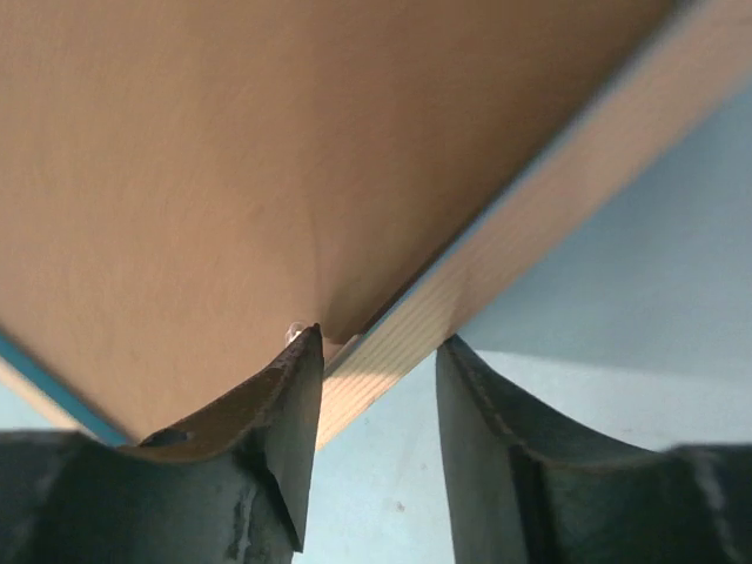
Lateral shift needed to align the end effector with the brown backing board at (x=183, y=170)? [cm] Reply in plain English.
Answer: 5.8 cm left, more or less.
How far back from the lens is the brown backing board at (x=183, y=170)? [cm] Reply in plain English.
Answer: Its depth is about 15.0 cm.
